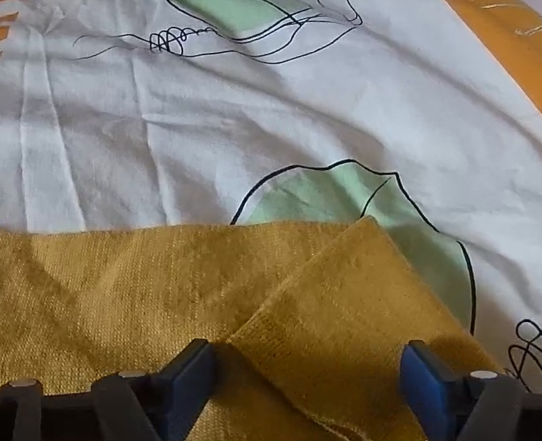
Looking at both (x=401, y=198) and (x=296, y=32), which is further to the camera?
(x=296, y=32)

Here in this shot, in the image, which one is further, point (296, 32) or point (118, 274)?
point (296, 32)

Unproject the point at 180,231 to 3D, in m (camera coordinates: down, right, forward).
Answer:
(0.004, -0.035, 0.193)

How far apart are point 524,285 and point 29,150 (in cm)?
23.7

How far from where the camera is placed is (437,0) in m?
0.355

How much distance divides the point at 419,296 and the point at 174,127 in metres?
0.142

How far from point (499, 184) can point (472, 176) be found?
0.049 ft

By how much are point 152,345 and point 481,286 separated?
135mm

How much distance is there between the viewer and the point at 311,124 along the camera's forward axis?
0.257m

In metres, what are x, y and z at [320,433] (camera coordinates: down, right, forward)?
(0.062, 0.014, 0.137)

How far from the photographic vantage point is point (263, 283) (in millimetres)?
179

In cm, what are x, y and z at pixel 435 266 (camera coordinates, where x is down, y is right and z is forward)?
(1.9, 7.0, 20.4)

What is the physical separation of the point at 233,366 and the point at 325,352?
0.097 ft

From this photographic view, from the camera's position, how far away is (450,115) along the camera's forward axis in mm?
270

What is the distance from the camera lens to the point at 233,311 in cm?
16.8

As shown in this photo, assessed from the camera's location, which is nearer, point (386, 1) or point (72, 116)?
point (72, 116)

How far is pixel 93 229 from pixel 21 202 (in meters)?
0.039

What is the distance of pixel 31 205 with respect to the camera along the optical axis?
0.196m

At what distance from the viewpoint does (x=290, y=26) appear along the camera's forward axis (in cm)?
32.9

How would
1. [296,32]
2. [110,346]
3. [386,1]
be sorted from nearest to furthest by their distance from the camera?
[110,346]
[296,32]
[386,1]

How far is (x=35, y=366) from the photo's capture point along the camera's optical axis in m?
0.145

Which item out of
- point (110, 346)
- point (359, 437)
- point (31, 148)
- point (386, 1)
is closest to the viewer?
point (359, 437)

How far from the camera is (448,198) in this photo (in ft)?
0.776
